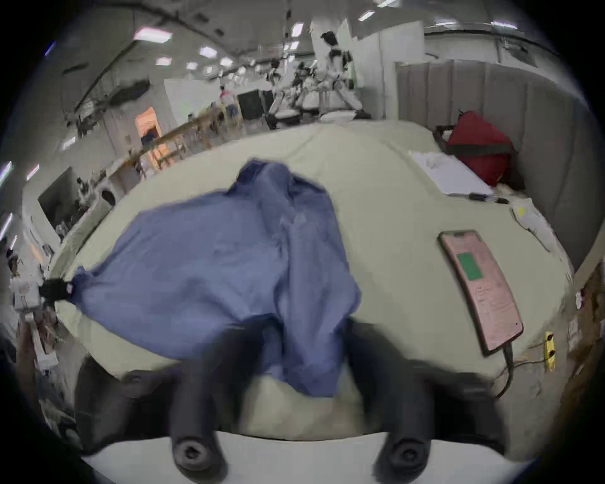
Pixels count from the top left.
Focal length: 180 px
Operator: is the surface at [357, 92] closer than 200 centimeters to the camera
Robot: No
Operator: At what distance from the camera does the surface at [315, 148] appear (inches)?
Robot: 19 inches
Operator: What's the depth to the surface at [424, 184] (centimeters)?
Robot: 28 centimeters
